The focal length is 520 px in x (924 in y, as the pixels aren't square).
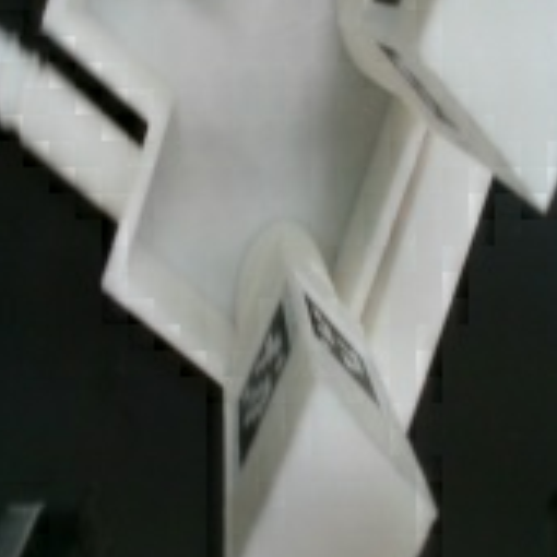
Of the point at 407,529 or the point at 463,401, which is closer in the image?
the point at 407,529

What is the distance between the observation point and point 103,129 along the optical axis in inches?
6.17

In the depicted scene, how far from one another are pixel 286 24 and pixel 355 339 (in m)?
0.065

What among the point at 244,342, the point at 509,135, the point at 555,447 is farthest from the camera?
the point at 555,447

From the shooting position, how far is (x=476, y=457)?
0.682 ft

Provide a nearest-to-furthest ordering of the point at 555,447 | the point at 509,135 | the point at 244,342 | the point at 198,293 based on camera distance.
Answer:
the point at 509,135, the point at 244,342, the point at 198,293, the point at 555,447

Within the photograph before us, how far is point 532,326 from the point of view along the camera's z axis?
0.658ft

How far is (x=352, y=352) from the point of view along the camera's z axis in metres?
0.137

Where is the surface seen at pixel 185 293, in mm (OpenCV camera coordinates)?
(-32, 3, 176)

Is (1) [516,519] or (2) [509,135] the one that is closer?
(2) [509,135]

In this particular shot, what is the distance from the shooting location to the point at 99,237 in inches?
6.96

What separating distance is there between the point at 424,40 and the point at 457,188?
0.074m

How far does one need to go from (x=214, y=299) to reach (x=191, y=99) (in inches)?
1.57

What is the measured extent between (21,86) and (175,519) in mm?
101

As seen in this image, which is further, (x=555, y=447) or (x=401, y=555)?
(x=555, y=447)

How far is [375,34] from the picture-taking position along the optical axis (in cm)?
12.1

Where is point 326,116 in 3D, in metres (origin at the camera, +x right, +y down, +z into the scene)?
(0.016, -0.032, 0.178)

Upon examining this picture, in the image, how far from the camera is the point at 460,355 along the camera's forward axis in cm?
19.9

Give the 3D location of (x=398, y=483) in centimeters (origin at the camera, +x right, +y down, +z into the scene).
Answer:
(2.4, 2.3, 10.3)

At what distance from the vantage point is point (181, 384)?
0.189 metres

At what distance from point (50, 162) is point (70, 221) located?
0.067 ft

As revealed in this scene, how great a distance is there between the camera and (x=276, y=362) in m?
0.122
